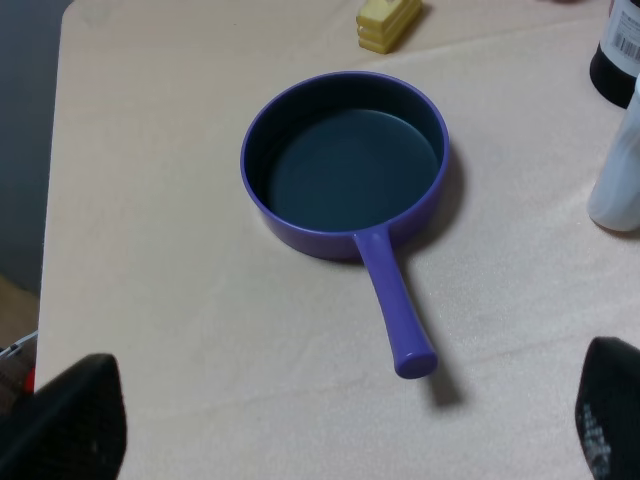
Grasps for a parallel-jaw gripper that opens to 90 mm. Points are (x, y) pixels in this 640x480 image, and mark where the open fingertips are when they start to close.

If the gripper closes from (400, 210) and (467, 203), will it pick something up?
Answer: Yes

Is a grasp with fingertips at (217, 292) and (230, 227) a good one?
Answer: No

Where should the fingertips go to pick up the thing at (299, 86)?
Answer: [[328, 289], [329, 223]]

